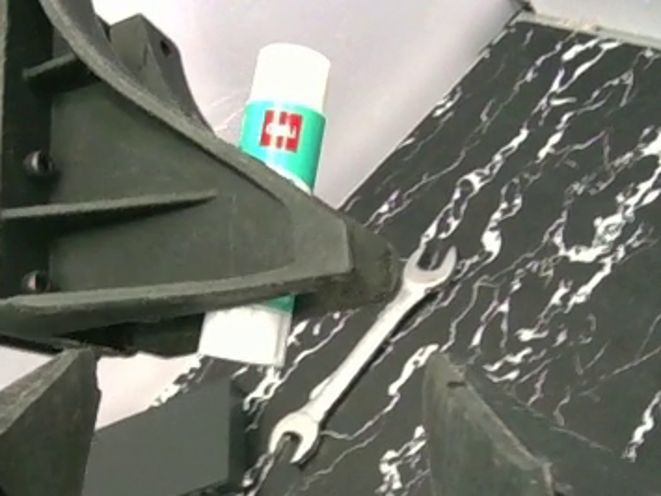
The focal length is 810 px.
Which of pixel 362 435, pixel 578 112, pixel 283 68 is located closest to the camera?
pixel 283 68

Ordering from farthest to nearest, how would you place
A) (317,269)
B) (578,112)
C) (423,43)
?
(423,43) > (578,112) > (317,269)

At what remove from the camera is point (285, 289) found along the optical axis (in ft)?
0.549

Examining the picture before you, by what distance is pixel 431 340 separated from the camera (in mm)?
648

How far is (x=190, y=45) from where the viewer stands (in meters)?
0.711

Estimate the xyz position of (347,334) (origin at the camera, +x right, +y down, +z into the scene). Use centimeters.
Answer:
(1.4, 7.5, 69.4)

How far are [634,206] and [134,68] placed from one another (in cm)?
49.4

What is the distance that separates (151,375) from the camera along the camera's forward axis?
0.795m

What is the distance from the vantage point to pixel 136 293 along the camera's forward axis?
0.555 feet

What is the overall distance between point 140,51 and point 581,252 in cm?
47.1

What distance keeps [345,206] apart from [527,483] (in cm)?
72.3

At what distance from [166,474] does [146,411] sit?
0.080 meters

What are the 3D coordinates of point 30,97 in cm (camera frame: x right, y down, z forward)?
(-7.3, -3.6, 19.3)

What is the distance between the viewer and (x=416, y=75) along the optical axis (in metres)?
0.858

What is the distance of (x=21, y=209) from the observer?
0.180 meters

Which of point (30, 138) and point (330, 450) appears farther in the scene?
point (330, 450)

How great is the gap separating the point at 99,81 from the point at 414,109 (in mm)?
674

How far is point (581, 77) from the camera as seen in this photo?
2.451ft

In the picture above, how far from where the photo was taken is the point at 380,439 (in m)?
0.611

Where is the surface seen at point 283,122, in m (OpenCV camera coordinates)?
(-0.011, -0.029, 0.186)

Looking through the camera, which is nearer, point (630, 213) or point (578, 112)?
point (630, 213)

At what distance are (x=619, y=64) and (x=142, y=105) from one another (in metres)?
0.642

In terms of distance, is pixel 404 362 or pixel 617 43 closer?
pixel 404 362
